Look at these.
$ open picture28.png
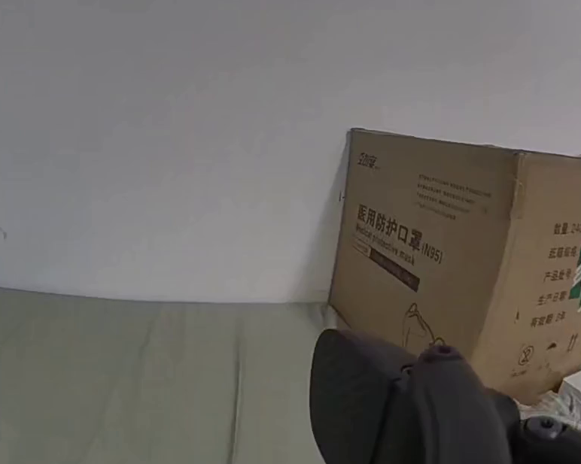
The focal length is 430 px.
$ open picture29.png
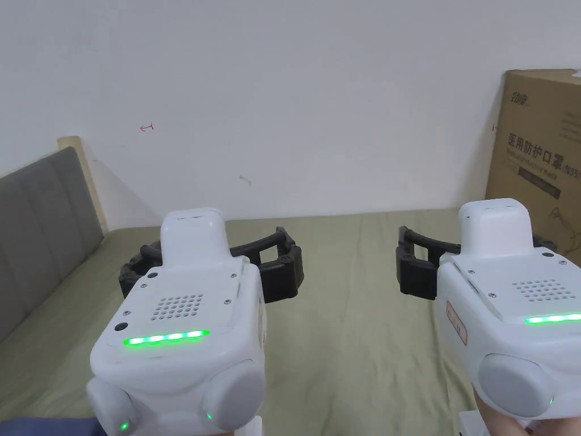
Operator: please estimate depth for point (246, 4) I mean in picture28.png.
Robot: It's roughly 38.9 inches from the lens.
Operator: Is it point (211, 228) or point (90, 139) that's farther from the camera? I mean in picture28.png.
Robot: I think point (211, 228).
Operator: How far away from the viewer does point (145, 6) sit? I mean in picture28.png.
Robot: About 35.5 inches from the camera.
